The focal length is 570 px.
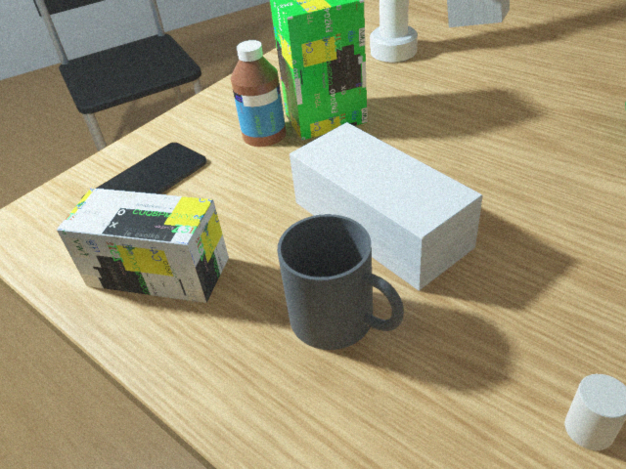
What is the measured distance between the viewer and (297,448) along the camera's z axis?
44.6cm

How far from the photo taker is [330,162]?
0.600 m

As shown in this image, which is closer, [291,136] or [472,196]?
[472,196]

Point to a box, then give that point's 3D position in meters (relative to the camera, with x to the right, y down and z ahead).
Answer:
(146,243), at (-0.153, 0.009, 0.523)

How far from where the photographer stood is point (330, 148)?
620 millimetres

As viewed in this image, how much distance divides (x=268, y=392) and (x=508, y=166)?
0.398m

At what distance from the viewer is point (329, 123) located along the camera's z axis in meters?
0.759

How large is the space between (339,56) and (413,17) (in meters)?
0.389

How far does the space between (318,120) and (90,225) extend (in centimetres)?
33.4

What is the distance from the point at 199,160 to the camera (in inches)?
28.93

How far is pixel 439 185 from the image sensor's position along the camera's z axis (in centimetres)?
55.7

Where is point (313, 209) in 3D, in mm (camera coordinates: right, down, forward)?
(0, -28, 641)

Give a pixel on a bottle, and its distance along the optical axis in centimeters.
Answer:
(257, 97), 71.0 centimeters

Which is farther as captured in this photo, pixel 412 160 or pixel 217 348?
pixel 412 160

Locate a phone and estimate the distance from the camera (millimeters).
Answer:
(157,170), 727 millimeters

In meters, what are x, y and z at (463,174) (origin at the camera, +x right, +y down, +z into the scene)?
(0.178, -0.071, 0.679)

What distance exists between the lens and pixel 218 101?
861 mm

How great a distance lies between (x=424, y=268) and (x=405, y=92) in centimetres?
38.1

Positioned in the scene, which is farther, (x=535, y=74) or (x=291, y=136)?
(x=535, y=74)

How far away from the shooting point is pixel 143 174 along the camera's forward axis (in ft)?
2.374
